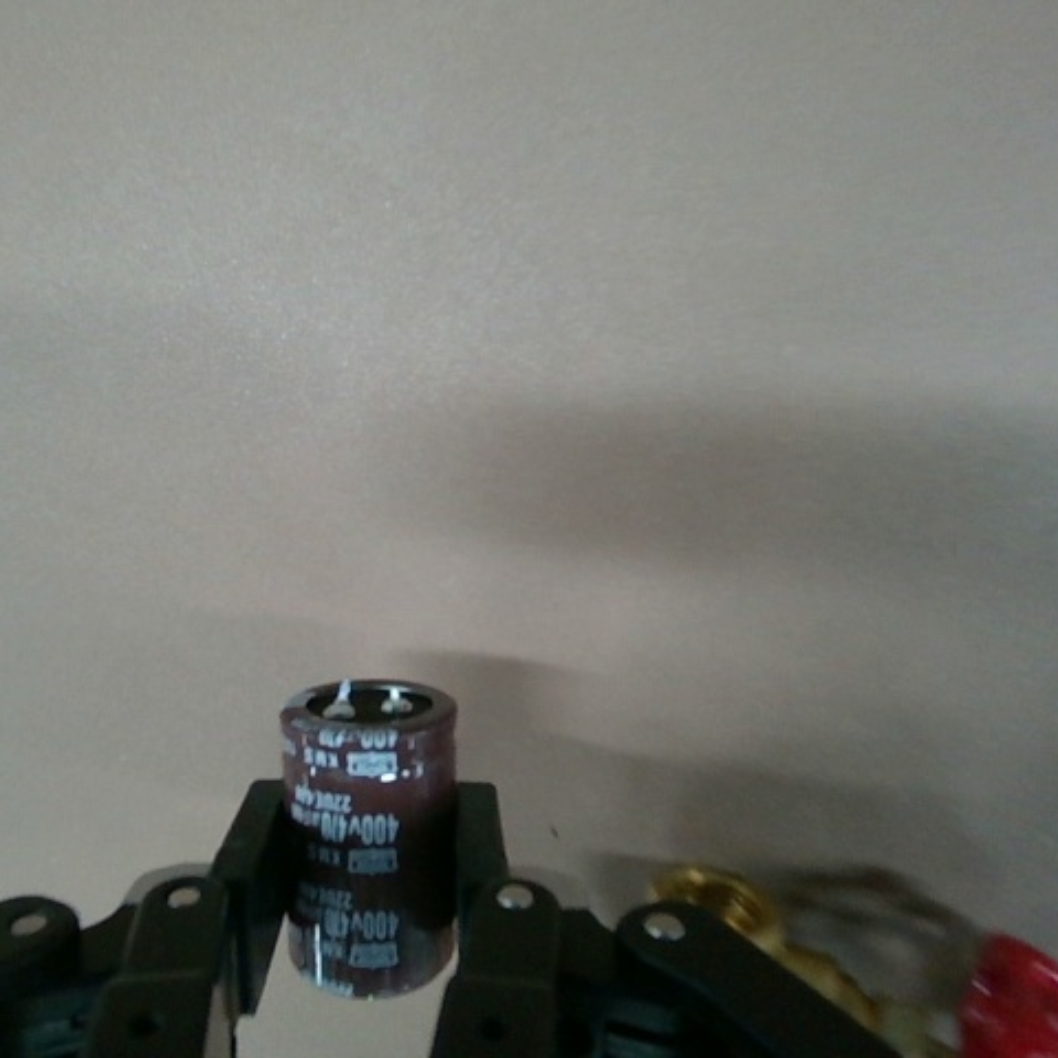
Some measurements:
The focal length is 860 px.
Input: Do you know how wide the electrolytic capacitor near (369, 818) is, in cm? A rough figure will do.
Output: 3 cm
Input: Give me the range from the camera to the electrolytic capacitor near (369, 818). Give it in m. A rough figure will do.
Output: 0.13 m
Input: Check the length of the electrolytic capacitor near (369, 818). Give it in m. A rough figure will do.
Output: 0.05 m
